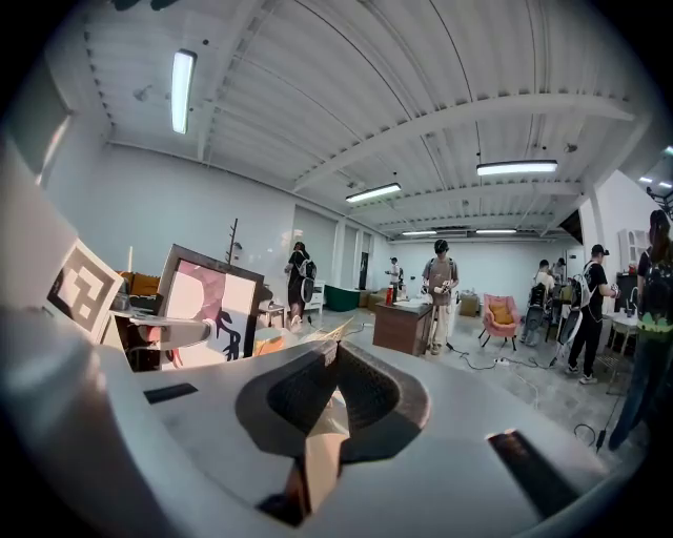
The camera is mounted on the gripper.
So how far is point column 337, row 157 from point column 481, row 292? (in metres) 5.55 meters
So how far is point column 305, row 292 from point column 224, row 222? (in metres) 2.04 meters
So how far is point column 332, row 214 from point column 274, row 219? (in metres) 1.81 meters
Find the distance between point column 383, row 247 and the camera. (in metres) 5.27 meters
If I'm looking through this camera, how far away is point column 224, row 222? (in metres) 2.58 meters
